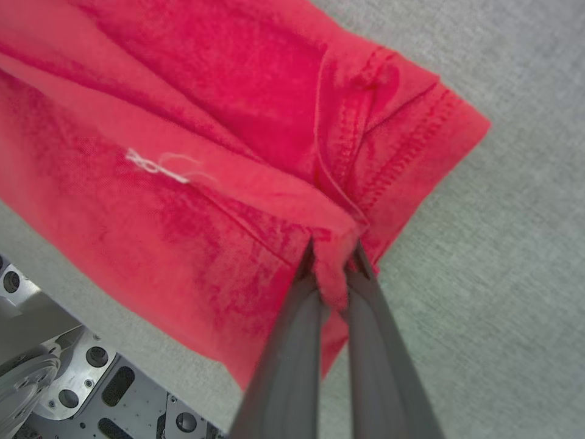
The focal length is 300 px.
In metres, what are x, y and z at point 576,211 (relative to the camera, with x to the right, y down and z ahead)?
(0.104, -0.003, 0.097)

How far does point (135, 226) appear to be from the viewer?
12.6 cm

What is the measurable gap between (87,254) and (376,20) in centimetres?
14.4

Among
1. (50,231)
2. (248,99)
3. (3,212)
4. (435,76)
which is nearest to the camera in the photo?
(435,76)

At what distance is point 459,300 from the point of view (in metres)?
0.11

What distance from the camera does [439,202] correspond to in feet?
0.35

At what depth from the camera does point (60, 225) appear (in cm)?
13.1

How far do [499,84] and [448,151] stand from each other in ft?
0.11

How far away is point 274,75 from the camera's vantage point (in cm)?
10.6

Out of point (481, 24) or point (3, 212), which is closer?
point (481, 24)

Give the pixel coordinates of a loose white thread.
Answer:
(157, 166)

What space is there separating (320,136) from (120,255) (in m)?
0.09

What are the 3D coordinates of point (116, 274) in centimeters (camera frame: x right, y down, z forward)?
(-7.1, 2.2, 13.0)

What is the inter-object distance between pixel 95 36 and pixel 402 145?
119 mm

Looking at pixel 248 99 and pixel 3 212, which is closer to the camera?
pixel 248 99

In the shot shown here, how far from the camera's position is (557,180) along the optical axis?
0.10m

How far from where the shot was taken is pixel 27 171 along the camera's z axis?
0.421 ft

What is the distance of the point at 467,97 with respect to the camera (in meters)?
0.10
